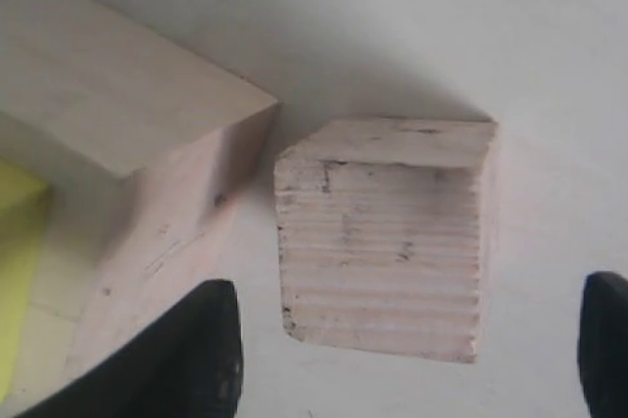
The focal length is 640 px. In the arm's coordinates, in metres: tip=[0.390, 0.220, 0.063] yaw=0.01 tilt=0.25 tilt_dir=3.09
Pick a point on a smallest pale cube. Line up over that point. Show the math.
Smallest pale cube: at (385, 199)
Where the gripper would land: (440, 245)
Error right in the picture: about -0.014 m
Error up in the picture: about 0.010 m
Picture right, in the arm's axes = (cos(yaw), sin(yaw)) = (cos(0.01), sin(0.01)) = (1.000, 0.010)
Picture up, in the arm's axes = (-sin(yaw), cos(yaw)) = (-0.010, 1.000)
Move = error right * picture right + error up * picture up = -0.014 * (1.000, 0.010) + 0.010 * (-0.010, 1.000) = (-0.014, 0.010) m
Target = tip + move = (0.390, 0.220) + (-0.014, 0.010) = (0.376, 0.230) m
Distance to move = sqrt((-0.014)^2 + 0.010^2) = 0.017 m
Already lined up (within 0.02 m)? 0.017 < 0.02, so yes
